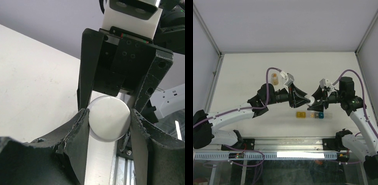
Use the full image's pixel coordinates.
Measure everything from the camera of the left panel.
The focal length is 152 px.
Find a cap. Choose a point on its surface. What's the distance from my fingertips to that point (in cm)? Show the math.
Where the fingertips would meet: pixel (110, 112), depth ≈ 14.9 cm
Cap: pixel (109, 119), depth ≈ 13.7 cm
Ahead = object depth − fingertip depth = 13.7 − 14.9 = -1.2 cm
Right of the fingertips ≈ -0.1 cm
Down from the fingertips ≈ 0.5 cm
Total distance = √(ahead² + right² + down²) = √((-1.2)² + (-0.1)² + 0.5²) = 1.3 cm
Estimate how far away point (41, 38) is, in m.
0.643
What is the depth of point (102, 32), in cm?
15.4
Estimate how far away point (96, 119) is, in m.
0.136
